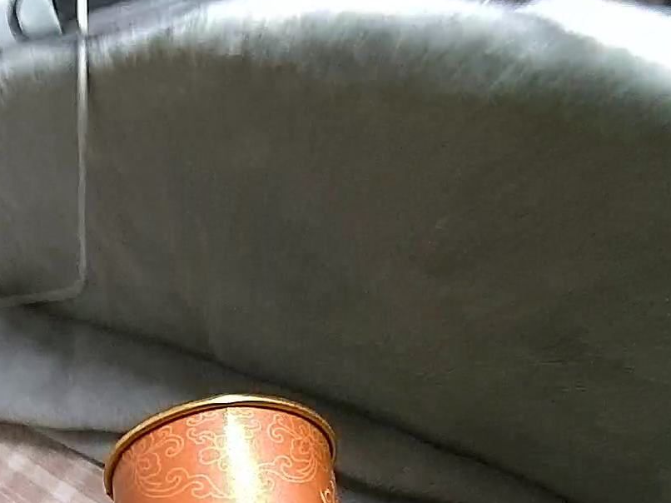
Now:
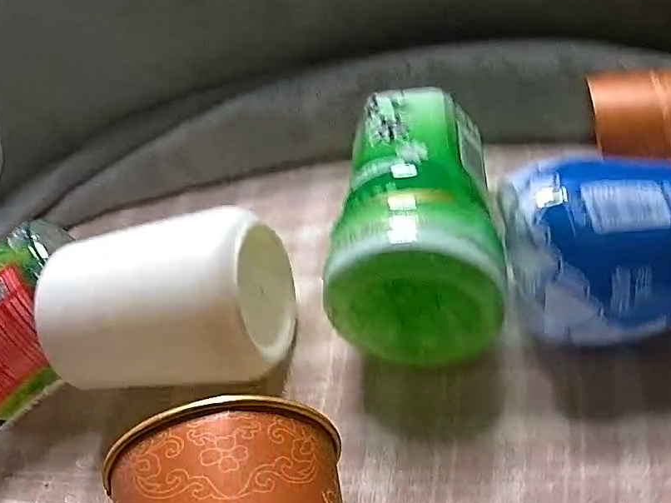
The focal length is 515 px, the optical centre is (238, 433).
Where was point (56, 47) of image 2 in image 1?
[242, 219]
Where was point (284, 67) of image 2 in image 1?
out of view
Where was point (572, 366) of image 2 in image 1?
out of view
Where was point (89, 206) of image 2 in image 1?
hidden
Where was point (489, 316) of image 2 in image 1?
out of view
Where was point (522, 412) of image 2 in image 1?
out of view
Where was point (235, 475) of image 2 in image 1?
moved
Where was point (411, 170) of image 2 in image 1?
out of view
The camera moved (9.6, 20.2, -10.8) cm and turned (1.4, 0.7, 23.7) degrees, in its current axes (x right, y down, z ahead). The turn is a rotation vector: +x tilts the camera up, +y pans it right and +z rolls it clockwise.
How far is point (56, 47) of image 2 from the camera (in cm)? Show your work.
Match in image 1: (242, 219)
Lens distortion: too large to triangulate
Depth by eye: about 25.5 cm
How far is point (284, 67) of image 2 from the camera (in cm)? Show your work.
Match in image 1: out of view, so can't triangulate
Depth by eye: about 25.2 cm
